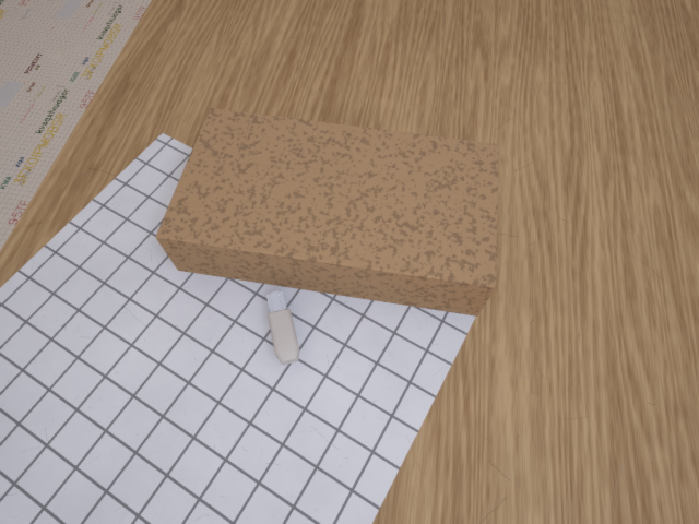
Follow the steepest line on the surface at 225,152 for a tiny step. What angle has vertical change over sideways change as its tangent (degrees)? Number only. 0
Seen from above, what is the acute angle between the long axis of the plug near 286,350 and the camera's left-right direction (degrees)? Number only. 75
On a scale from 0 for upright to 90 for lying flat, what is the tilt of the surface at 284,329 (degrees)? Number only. 89
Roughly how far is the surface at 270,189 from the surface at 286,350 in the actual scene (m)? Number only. 0.11
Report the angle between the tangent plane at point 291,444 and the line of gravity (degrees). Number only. 90
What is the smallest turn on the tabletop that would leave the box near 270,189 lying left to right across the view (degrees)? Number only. 9
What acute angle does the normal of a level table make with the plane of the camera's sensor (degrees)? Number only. 62
